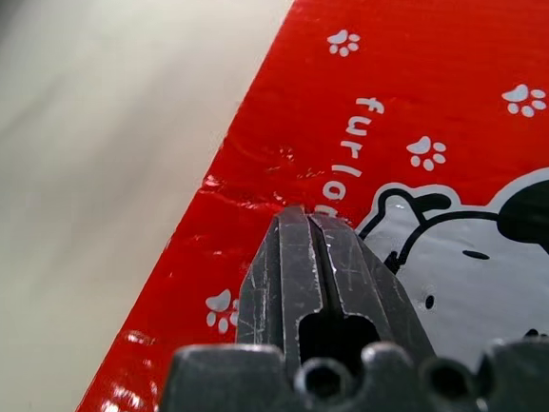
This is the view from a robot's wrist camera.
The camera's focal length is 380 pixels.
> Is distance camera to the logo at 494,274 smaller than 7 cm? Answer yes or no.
no
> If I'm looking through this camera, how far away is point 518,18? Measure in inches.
Point 518,18 sits about 4.8 in away.
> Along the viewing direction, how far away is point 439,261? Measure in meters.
Its depth is about 0.102 m.
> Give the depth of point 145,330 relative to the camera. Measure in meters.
It's about 0.110 m away.
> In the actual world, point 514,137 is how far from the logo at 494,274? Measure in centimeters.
Looks like 4.2 cm.
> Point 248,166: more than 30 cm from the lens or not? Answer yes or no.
no
